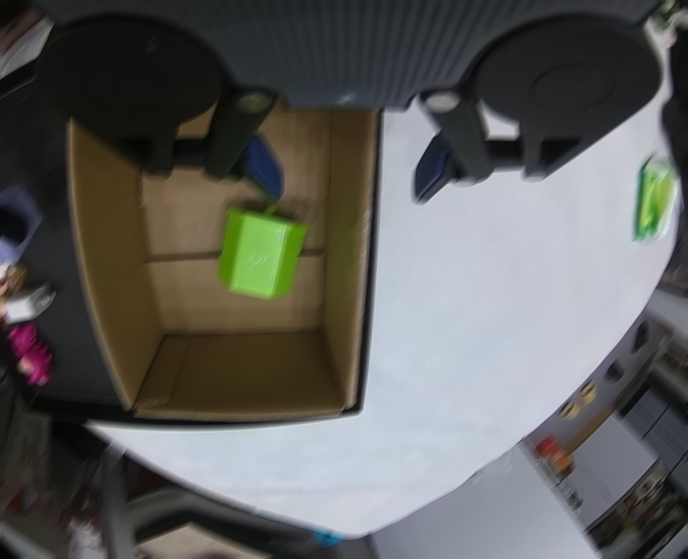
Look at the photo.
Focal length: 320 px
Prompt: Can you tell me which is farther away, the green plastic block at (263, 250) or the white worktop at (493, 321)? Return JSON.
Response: {"value": "white worktop"}

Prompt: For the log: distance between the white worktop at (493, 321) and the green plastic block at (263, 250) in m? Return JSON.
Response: {"value_m": 0.268}

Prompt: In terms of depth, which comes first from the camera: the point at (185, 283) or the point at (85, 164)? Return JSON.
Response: {"value": "point at (85, 164)"}

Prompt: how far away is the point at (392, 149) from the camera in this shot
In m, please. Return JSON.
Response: {"value_m": 0.229}

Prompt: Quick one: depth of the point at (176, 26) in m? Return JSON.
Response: {"value_m": 0.036}

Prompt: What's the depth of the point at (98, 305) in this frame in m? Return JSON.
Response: {"value_m": 0.133}

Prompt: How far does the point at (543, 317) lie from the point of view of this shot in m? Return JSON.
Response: {"value_m": 0.356}

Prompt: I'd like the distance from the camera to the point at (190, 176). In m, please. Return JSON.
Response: {"value_m": 0.193}

